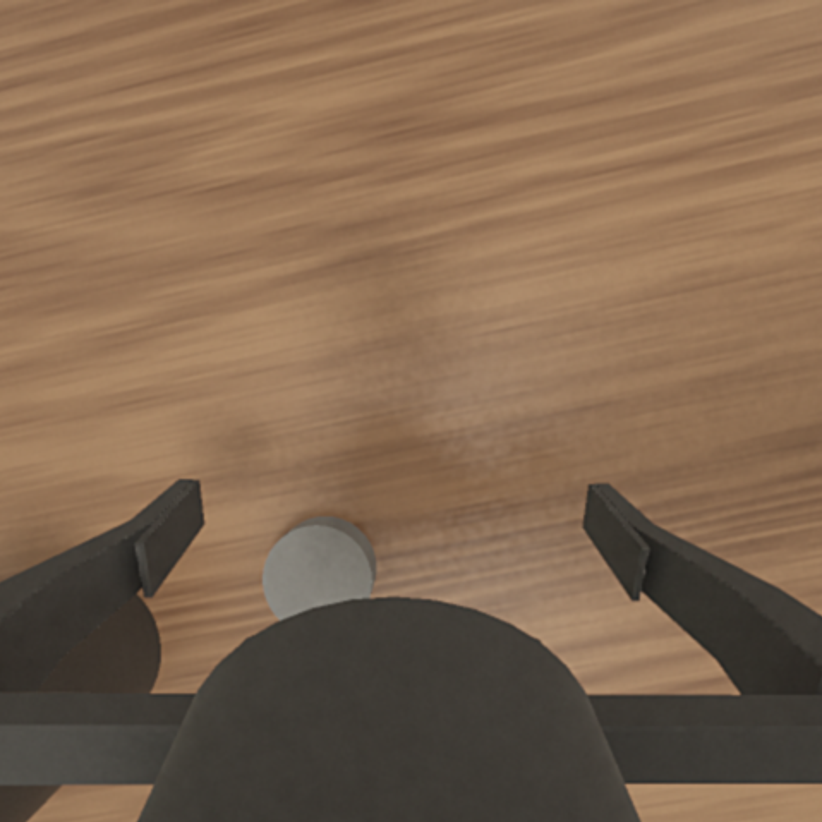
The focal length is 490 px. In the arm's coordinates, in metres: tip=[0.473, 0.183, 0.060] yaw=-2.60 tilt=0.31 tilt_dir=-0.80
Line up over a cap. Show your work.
Cap: at (318, 567)
Spot straight below the gripper: (407, 471)
Error right in the picture ~ -0.034 m
Error up in the picture ~ -0.035 m
Picture right, in the arm's axes = (cos(yaw), sin(yaw)) = (cos(-2.60), sin(-2.60)) = (-0.857, -0.516)
Picture up, in the arm's axes = (-sin(yaw), cos(yaw)) = (0.516, -0.857)
Move = error right * picture right + error up * picture up = -0.034 * (-0.857, -0.516) + (-0.035) * (0.516, -0.857) = (0.011, 0.048) m
New position = tip + move = (0.473, 0.183) + (0.011, 0.048) = (0.484, 0.231) m
Length of the move = sqrt(0.011**2 + 0.048**2) = 0.049 m
Lined up to begin with (within 0.02 m)? 0.049 >= 0.02, so no
